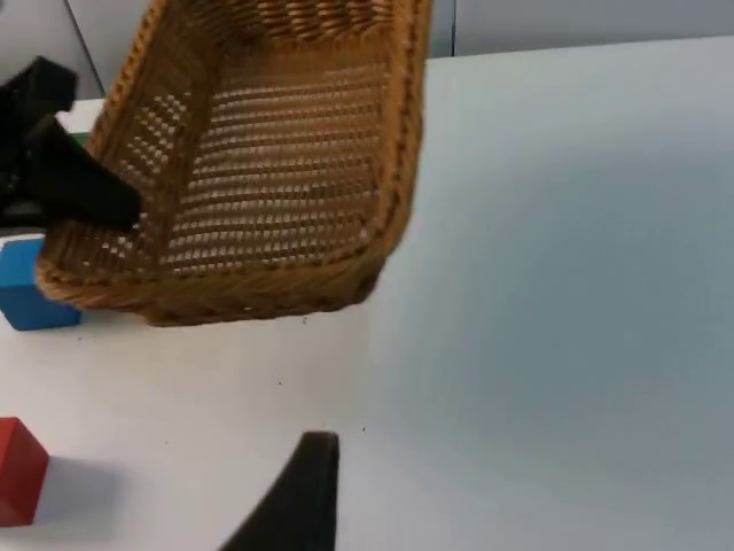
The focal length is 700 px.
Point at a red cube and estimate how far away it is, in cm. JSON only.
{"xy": [24, 458], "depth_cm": 44.7}
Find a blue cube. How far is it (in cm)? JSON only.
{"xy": [26, 309], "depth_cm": 54.1}
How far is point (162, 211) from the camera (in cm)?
44.3
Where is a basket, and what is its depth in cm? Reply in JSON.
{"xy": [260, 121], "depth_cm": 50.3}
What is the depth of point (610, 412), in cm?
47.5
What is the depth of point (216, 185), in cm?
46.5
